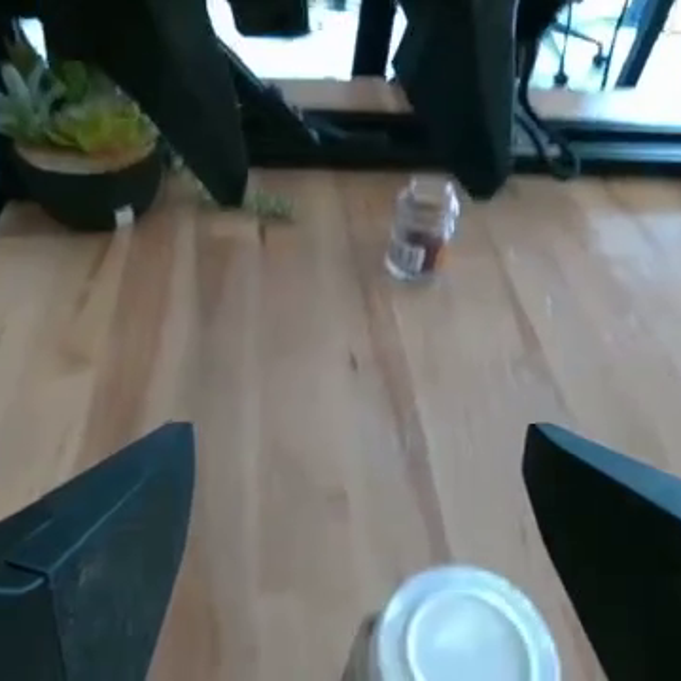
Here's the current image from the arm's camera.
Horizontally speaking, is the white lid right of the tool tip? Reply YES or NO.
YES
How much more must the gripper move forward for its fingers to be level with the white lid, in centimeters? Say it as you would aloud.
two centimetres
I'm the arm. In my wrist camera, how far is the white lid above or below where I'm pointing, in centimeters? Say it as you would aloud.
six centimetres down
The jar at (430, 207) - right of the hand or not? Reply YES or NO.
YES
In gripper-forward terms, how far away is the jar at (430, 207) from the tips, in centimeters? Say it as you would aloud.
thirty centimetres
